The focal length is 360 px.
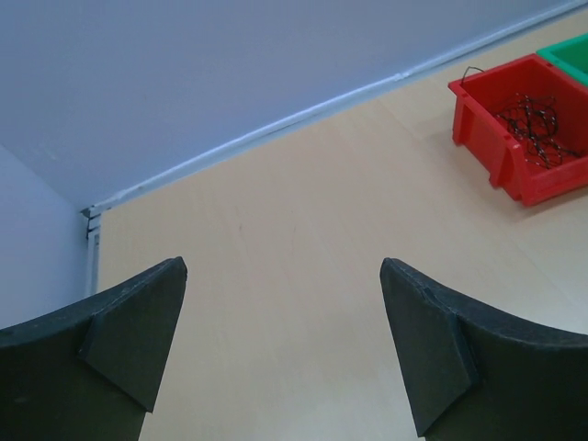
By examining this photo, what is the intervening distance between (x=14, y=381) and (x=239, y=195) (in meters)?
0.490

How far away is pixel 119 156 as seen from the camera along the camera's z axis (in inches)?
23.40

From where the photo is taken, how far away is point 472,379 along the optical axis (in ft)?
0.244

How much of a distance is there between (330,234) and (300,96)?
11.26 inches

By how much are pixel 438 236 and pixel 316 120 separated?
311mm

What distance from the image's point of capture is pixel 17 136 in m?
0.520

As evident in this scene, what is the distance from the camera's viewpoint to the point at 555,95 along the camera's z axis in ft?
1.407

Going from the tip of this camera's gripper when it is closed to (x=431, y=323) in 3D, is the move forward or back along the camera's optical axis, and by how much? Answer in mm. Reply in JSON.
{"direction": "back", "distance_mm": 52}

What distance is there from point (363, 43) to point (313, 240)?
0.352 metres

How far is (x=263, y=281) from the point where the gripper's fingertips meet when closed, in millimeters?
299

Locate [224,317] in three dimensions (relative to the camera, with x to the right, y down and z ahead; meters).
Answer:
(-0.085, 0.109, 0.425)

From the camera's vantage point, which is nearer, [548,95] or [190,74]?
[548,95]

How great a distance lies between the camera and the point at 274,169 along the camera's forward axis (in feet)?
1.838

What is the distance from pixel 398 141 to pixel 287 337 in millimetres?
326

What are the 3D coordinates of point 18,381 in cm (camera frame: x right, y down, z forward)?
(-4.8, 2.7, 6.2)

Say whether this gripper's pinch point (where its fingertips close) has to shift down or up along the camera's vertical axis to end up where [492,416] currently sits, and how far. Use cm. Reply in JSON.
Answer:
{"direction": "down", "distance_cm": 2.1}

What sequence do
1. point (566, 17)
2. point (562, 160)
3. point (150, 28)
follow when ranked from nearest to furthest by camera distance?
1. point (562, 160)
2. point (150, 28)
3. point (566, 17)

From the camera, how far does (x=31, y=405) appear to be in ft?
0.214

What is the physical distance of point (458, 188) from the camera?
1.492 ft

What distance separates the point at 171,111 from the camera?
0.567m

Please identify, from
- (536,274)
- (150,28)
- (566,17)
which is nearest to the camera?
(536,274)

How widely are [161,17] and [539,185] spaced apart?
1.663 ft

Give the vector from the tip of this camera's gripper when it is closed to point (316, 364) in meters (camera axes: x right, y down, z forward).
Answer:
(0.026, 0.126, 0.218)

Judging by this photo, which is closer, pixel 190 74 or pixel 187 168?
pixel 190 74

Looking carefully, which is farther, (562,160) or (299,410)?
(562,160)

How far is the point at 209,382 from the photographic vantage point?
1.253ft

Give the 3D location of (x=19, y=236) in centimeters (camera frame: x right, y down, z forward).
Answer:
(-37.4, 1.5, 48.0)
